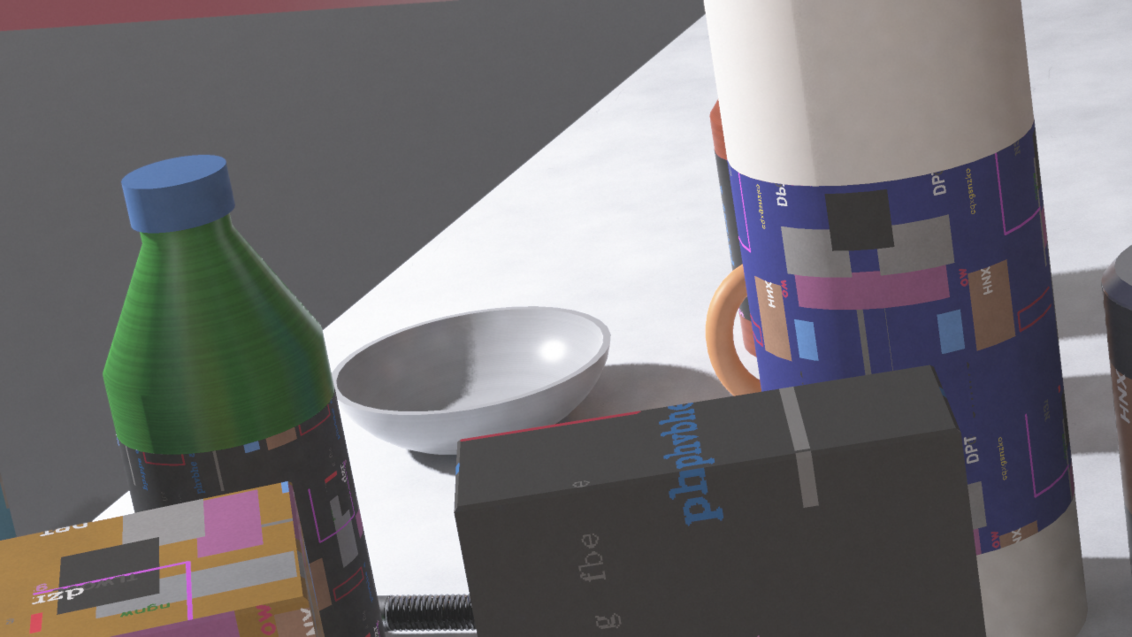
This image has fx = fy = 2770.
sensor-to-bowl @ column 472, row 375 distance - 108.8 centimetres
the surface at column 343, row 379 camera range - 105.7 centimetres
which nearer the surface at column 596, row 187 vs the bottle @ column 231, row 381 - The bottle @ column 231, row 381
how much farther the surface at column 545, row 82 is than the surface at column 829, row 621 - 458.9 centimetres
